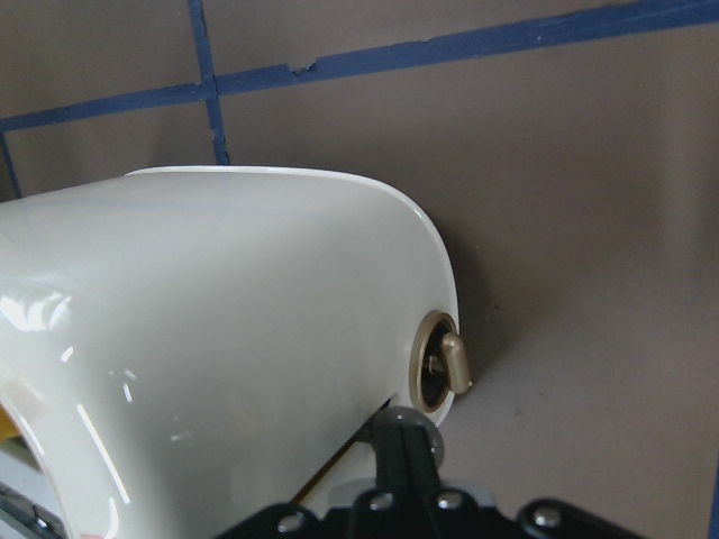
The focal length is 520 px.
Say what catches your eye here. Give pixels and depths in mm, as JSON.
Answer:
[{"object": "small bronze-coloured round knob", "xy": [440, 365], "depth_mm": 193}]

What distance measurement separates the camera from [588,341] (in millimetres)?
213

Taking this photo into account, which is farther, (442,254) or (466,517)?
(442,254)

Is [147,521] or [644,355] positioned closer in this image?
[147,521]

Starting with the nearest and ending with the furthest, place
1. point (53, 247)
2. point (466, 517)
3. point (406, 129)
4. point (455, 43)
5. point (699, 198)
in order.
point (466, 517), point (53, 247), point (699, 198), point (455, 43), point (406, 129)

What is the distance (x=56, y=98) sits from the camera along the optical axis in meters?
0.351

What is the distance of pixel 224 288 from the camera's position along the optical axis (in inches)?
5.49

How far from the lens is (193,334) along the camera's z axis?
128mm

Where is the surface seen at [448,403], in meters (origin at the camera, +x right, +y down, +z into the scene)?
(0.035, 0.058, 0.218)

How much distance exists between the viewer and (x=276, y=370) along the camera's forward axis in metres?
0.139

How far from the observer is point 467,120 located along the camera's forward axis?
21.0 cm

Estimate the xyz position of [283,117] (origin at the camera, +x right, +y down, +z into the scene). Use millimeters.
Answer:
(-41, -74, 257)

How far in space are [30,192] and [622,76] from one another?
16.64 inches

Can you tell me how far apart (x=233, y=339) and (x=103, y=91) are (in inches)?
10.34

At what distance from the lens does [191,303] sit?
0.132 metres

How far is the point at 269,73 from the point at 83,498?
201 mm

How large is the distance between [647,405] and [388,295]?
0.391ft

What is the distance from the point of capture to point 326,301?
0.517ft
